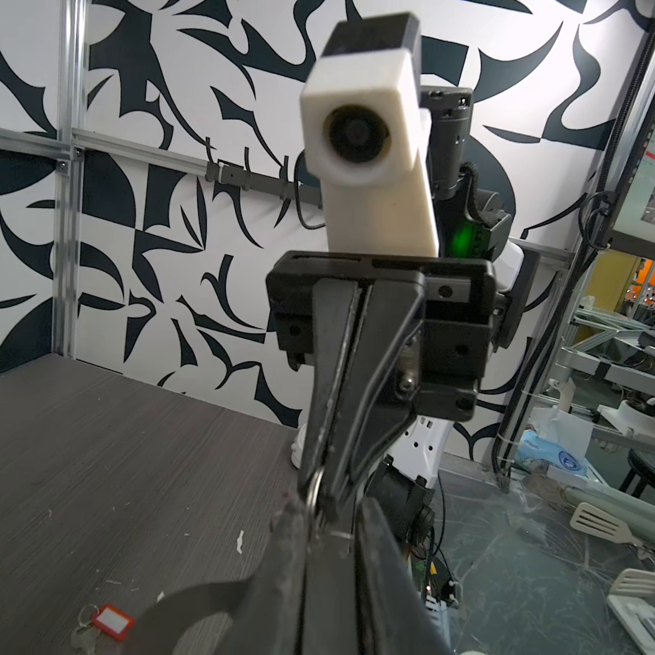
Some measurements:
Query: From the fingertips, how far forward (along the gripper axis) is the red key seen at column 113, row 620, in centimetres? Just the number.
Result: 14.8
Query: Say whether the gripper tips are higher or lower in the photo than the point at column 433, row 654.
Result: higher
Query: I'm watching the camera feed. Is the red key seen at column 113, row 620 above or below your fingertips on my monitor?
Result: below
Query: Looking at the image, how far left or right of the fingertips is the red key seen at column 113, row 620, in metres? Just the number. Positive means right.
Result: -0.222
